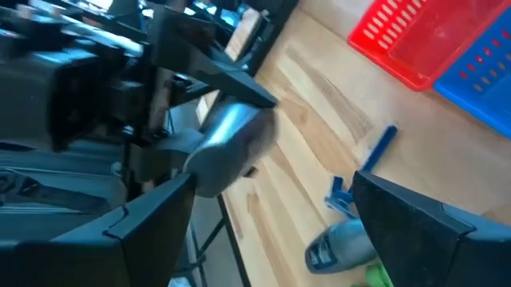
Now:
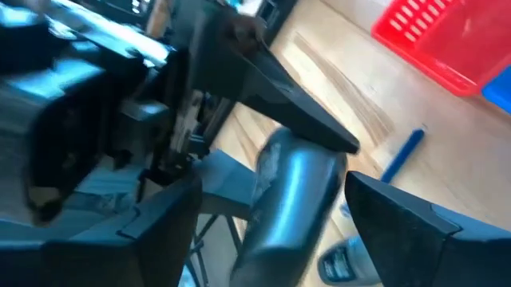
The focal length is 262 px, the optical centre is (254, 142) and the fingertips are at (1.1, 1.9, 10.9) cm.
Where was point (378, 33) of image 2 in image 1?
[354, 41]
